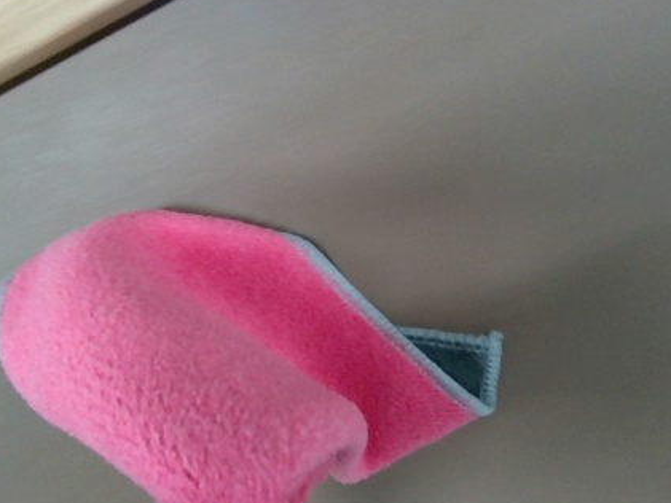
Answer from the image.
What margin of depth does pixel (180, 244) have over the cloth at (211, 378)?
7.8 centimetres
distance camera pixel (647, 164)
22.5 centimetres
Please tell me the depth of pixel (105, 317) as seen from the camera.
13.8 centimetres
How far away from the viewer does pixel (361, 177) sit?
22.2 centimetres
Does pixel (550, 258) fall at a range of less than 50 centimetres from the camera? Yes or no?
yes
Please give distance of the cloth at (211, 378) from pixel (361, 177).
11.2 centimetres
